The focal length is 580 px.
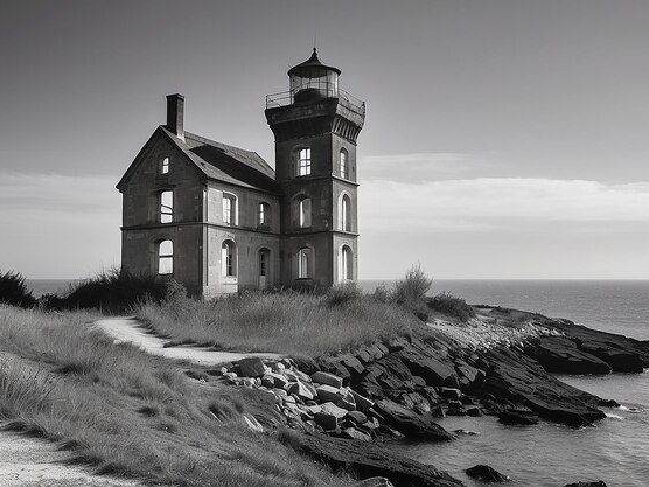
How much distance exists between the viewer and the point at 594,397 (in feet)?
63.0

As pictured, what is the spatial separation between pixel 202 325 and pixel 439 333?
34.2 ft

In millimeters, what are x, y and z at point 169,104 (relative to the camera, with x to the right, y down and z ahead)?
(-7582, -6810, 28328)

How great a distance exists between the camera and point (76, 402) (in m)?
7.81

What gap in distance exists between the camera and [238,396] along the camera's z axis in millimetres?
11113

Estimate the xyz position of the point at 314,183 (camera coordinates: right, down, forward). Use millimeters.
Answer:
(-516, -3091, 29985)

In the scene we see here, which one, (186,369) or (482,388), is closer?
(186,369)

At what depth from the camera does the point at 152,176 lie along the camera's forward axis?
2792cm

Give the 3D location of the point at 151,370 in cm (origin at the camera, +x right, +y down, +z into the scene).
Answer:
(-326, 239, 1087)

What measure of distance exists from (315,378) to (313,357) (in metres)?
1.23

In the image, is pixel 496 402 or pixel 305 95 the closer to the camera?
pixel 496 402

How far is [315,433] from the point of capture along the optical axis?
10.9 m

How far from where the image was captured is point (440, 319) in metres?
28.0

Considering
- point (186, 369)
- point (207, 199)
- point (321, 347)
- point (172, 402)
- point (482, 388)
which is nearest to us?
point (172, 402)

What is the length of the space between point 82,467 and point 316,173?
2468 centimetres

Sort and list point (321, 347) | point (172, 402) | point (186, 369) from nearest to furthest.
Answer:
point (172, 402), point (186, 369), point (321, 347)

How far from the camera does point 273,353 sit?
49.3 feet

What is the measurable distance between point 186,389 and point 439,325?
17.6 meters

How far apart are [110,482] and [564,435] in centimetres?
1286

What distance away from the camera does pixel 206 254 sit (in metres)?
25.9

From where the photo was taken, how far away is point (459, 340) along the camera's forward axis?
24.3 m

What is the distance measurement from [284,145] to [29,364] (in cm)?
2241

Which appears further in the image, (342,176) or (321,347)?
(342,176)
